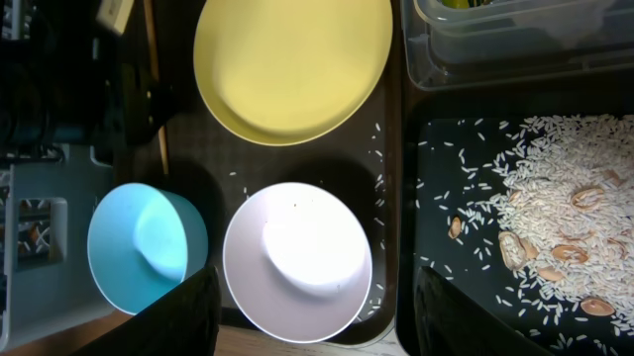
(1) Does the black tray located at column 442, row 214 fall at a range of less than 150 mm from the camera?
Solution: No.
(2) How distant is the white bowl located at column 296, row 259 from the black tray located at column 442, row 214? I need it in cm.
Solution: About 12.8 cm.
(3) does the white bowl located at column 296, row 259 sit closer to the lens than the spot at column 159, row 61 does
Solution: Yes.
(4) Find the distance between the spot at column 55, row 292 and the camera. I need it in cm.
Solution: About 30.1 cm.
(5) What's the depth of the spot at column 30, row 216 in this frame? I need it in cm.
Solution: About 28.2 cm.
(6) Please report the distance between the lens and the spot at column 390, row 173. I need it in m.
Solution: About 0.261 m.
